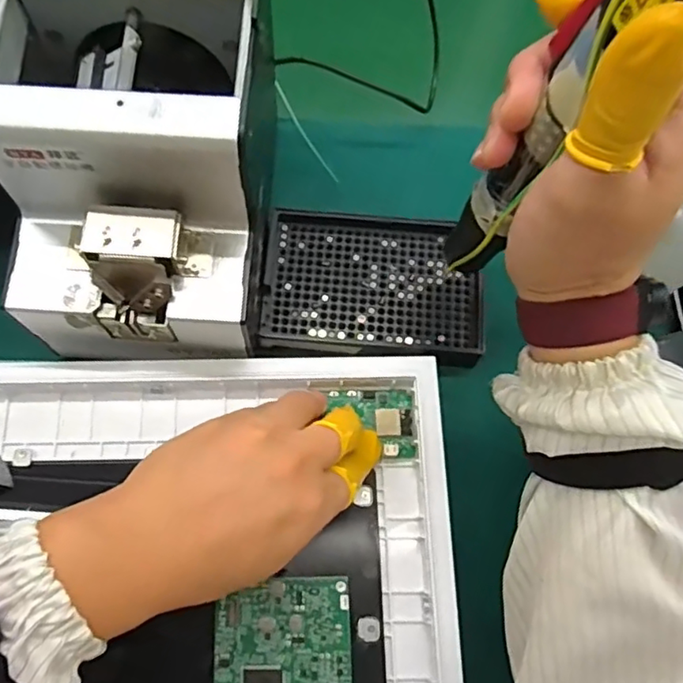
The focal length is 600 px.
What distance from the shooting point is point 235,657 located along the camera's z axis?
0.288 metres

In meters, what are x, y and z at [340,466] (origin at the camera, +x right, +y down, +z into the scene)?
(-0.001, 0.062, 0.287)

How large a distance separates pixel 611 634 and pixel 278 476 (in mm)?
149

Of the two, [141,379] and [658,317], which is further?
[141,379]

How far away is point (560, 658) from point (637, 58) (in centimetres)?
21.5

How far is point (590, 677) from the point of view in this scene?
0.242 m

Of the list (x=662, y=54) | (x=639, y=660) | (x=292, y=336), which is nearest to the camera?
(x=662, y=54)

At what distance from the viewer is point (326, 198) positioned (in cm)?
43.3

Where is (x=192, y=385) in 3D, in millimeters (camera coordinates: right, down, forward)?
(-87, 26, 338)

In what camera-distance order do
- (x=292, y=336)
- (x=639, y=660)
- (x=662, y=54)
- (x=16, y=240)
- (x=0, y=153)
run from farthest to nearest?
1. (x=292, y=336)
2. (x=16, y=240)
3. (x=0, y=153)
4. (x=639, y=660)
5. (x=662, y=54)

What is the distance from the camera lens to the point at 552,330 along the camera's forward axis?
0.258 metres

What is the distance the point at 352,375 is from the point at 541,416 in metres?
0.121

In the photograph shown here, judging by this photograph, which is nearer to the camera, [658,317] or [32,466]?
[658,317]

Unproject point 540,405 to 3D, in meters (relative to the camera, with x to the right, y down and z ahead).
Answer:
(0.082, 0.028, 0.255)

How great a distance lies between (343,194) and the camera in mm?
436

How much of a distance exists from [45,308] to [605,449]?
267 millimetres

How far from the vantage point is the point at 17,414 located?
0.334m

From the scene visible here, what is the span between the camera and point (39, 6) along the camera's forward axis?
302mm

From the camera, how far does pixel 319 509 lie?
262 mm

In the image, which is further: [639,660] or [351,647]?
[351,647]

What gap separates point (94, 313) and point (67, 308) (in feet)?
0.044

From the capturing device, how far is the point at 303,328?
1.229 ft

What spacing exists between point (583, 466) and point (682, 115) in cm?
13.7
